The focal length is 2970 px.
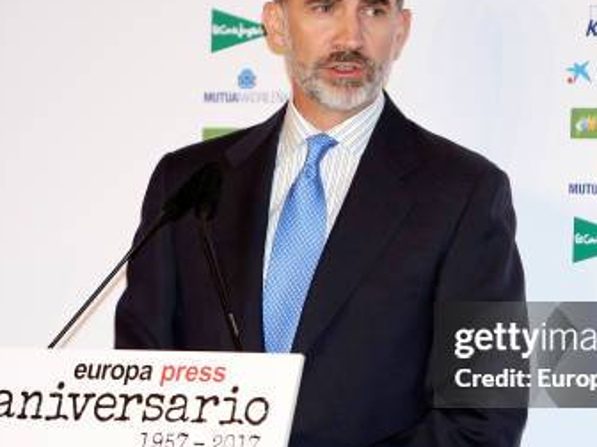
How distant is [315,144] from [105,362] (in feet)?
9.07

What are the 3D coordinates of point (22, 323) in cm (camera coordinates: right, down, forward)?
(-76, 27, 815)

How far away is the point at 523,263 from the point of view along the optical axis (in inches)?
306

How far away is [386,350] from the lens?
6880mm

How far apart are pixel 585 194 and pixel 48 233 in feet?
4.93

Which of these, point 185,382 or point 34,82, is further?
point 34,82

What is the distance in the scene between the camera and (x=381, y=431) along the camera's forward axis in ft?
22.2

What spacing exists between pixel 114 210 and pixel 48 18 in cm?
59

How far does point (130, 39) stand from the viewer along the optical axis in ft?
27.0

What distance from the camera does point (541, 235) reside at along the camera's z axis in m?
7.78

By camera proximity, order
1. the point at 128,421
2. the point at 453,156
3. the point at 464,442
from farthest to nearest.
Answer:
the point at 453,156 > the point at 464,442 > the point at 128,421

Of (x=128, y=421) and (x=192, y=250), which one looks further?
(x=192, y=250)

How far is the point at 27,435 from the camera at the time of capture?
4.58m

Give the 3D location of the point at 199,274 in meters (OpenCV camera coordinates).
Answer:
(-0.23, 0.12, 7.05)

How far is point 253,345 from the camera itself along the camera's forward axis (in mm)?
6860

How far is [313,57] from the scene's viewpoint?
296 inches

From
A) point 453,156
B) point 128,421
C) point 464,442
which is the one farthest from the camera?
point 453,156

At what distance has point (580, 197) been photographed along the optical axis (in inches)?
306

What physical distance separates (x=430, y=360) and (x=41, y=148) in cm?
177

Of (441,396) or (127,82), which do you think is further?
(127,82)

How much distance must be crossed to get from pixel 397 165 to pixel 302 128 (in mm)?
379

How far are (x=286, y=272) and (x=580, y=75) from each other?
1.17m

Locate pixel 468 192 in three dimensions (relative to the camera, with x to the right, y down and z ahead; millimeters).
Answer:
(419, -77, 7328)
